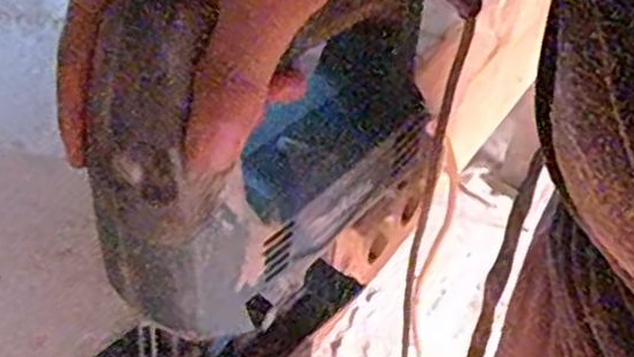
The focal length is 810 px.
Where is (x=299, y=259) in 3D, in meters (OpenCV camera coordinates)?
(-0.008, 0.037, 0.366)

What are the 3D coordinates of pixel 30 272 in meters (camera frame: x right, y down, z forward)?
(-0.154, 0.051, 0.432)

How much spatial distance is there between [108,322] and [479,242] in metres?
1.312

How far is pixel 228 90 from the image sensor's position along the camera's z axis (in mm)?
270

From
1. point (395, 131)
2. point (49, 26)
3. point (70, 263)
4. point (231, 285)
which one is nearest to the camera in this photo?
point (231, 285)

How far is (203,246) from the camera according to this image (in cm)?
30.5

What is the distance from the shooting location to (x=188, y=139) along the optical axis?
274 millimetres

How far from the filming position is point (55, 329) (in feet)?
1.328

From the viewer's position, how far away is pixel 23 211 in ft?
1.518

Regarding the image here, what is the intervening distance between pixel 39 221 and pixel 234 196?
198 mm

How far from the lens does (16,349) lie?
395mm

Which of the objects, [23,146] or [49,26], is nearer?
[23,146]

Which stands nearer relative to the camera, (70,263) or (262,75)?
(262,75)

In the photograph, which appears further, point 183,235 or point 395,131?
point 395,131

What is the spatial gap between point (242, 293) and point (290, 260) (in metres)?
0.032

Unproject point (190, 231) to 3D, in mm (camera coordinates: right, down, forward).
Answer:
(-47, 20, 298)

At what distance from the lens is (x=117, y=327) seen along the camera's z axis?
403mm

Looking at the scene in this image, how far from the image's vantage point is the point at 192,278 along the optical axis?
310 mm

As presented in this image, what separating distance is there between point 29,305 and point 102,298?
0.124 feet

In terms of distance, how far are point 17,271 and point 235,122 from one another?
21.8 cm

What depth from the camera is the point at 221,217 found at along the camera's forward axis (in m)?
0.305

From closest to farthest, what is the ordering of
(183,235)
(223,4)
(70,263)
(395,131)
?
(223,4) → (183,235) → (395,131) → (70,263)

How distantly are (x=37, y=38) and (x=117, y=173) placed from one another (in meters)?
0.346
